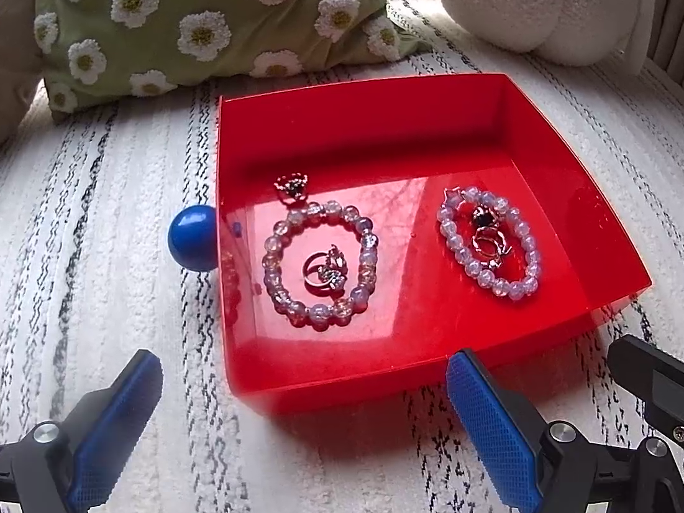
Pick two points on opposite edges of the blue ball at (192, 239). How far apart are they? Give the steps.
Physical size ≈ 3.2 cm
Opposite edges: (192, 206), (192, 270)
Size in pixels = 270 - 206 = 64 px
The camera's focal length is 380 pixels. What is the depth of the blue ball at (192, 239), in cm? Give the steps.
Depth = focal length × physical size / size in pixels = 380 × 3.2 / 64 = 19.0 cm
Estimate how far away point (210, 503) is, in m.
0.148
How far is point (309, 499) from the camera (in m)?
0.147
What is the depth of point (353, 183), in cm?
24.6
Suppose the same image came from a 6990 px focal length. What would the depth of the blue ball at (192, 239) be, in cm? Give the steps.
Depth = focal length × physical size / size in pixels = 6990 × 3.2 / 64 = 349.5 cm
